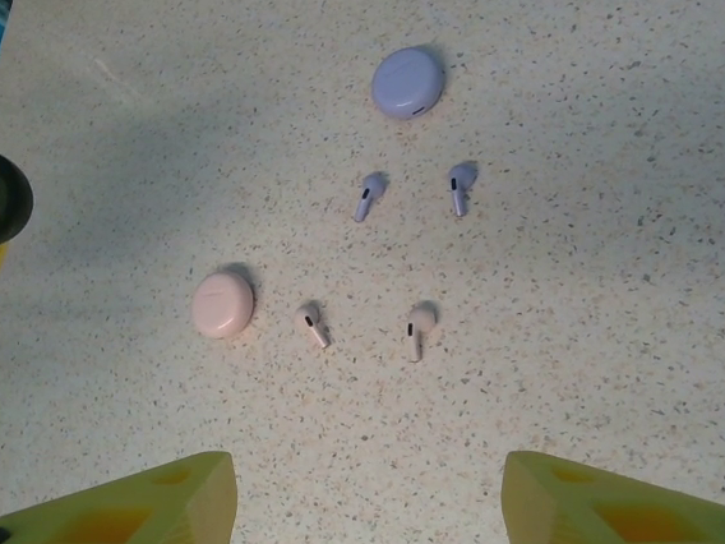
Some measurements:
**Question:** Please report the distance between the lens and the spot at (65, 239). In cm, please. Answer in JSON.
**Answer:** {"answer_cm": 47.8}

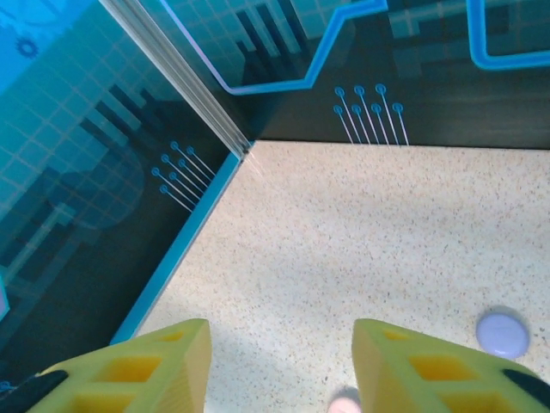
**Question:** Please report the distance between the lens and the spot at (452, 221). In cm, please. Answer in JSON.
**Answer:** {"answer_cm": 48.1}

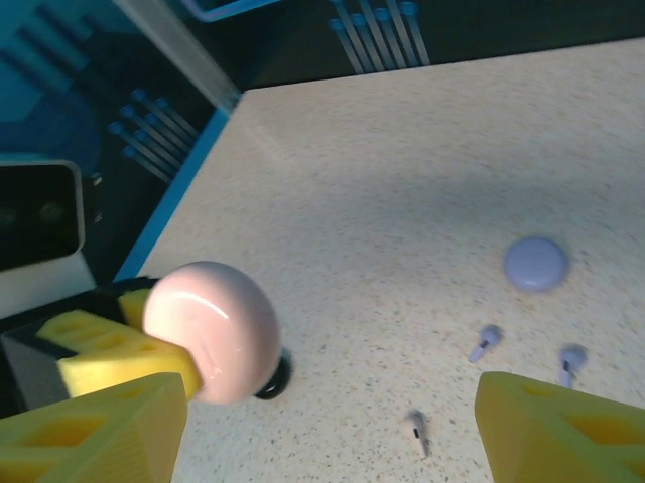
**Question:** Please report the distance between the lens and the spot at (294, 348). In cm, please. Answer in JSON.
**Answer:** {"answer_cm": 43.1}

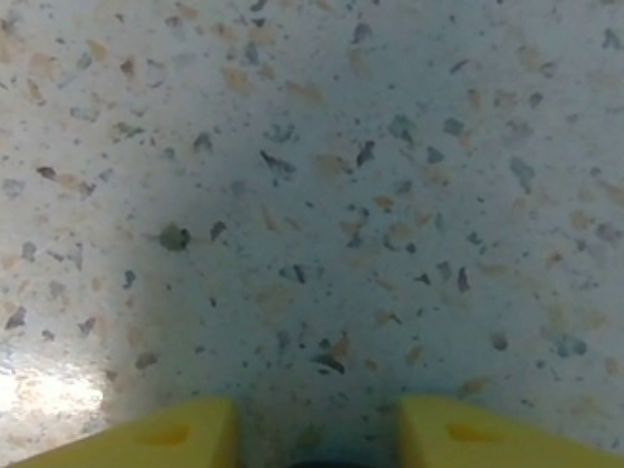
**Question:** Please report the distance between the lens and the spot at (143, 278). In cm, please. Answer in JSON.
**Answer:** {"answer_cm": 9.2}

